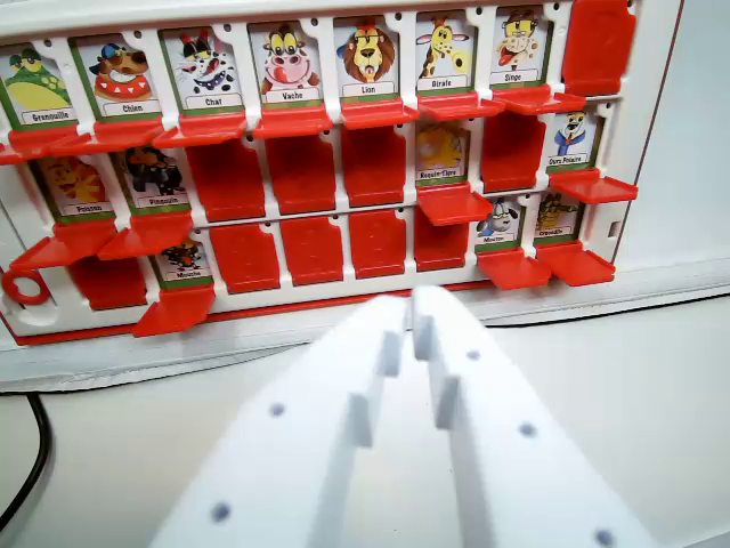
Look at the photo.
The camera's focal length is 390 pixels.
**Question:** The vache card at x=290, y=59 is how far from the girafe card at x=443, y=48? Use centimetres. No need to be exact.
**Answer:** approx 6 centimetres

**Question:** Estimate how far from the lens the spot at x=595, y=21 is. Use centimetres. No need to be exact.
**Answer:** 16 centimetres.

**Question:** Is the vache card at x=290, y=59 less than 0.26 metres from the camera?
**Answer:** Yes

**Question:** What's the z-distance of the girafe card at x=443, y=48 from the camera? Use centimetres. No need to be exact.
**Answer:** About 16 centimetres from the camera.

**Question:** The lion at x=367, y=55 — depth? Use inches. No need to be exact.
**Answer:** Looks like 6 inches.

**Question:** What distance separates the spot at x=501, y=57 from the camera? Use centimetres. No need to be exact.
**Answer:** Maybe 17 centimetres.

